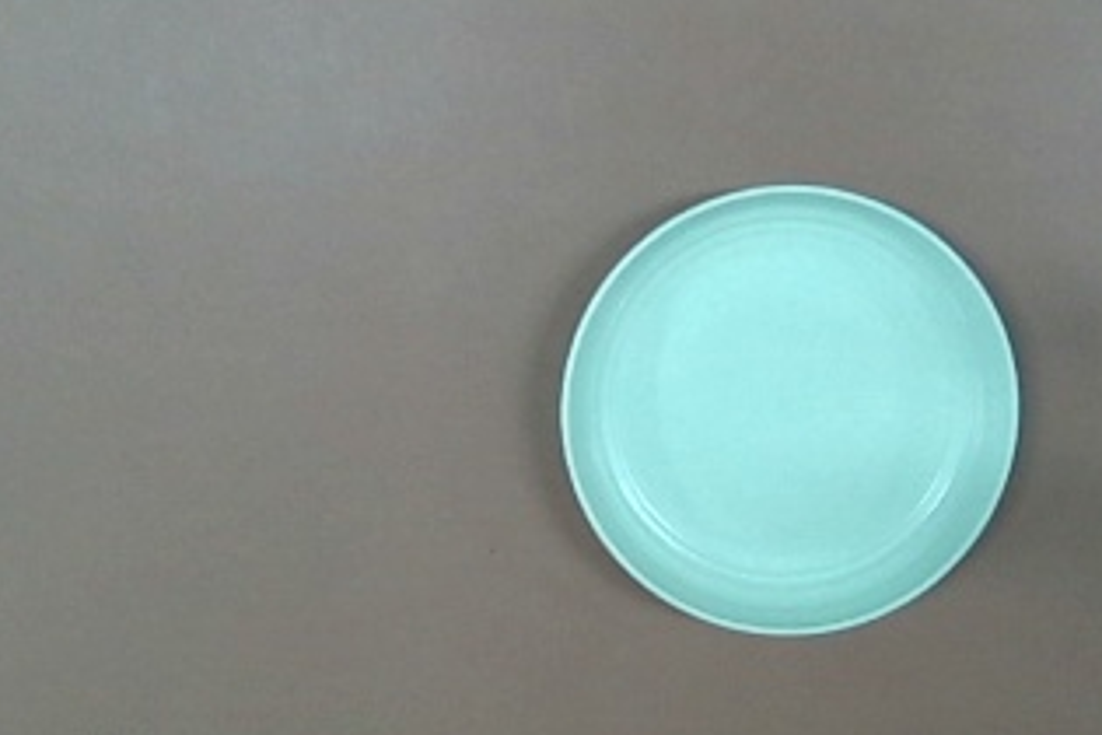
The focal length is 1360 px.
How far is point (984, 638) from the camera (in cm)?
62.9
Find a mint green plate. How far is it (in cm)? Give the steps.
Pixel: (788, 400)
Edge pixels: (564, 409), (1016, 409)
Size in the image = 1016 − 564 = 452 px
Physical size ≈ 19.7 cm
Distance from the camera = focal length × physical size / size in the image = 1360 × 19.7 / 452 = 59.3 cm
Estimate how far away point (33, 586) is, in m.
0.631
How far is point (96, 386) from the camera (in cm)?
61.9
